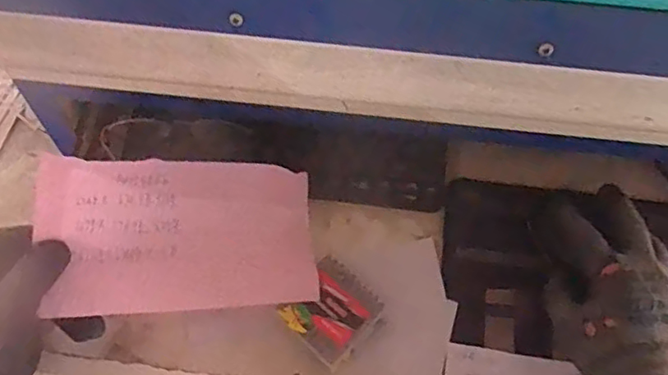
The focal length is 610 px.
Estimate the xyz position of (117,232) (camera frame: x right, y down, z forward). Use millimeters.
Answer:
(-155, 32, 432)

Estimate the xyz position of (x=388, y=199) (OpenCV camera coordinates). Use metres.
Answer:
(0.047, 0.011, 0.528)

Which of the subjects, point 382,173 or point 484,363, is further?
point 382,173

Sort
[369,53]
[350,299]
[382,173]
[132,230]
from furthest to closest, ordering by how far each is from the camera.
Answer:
[382,173] > [350,299] > [132,230] > [369,53]

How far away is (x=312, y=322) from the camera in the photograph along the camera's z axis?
1.556ft

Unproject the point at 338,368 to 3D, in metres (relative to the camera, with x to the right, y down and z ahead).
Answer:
(0.003, 0.138, 0.466)

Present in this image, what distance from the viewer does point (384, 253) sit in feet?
1.68

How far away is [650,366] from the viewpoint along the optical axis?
40.0 cm

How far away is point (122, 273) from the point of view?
432mm

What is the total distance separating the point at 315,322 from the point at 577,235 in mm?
206

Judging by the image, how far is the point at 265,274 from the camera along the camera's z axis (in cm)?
47.8

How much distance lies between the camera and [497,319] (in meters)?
0.49

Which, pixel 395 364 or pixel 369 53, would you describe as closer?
pixel 369 53

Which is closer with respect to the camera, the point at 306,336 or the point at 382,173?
the point at 306,336

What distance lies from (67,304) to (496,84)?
1.025ft

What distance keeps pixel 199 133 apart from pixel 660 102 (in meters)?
0.35

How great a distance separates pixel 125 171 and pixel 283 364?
0.19 m

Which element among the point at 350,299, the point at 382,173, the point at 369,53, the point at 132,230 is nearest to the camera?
the point at 369,53

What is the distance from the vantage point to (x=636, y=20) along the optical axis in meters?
0.35

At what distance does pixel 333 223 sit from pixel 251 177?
0.286 ft

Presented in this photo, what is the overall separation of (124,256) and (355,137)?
0.22 m

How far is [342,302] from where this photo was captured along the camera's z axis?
0.48 metres

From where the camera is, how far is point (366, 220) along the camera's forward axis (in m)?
0.53
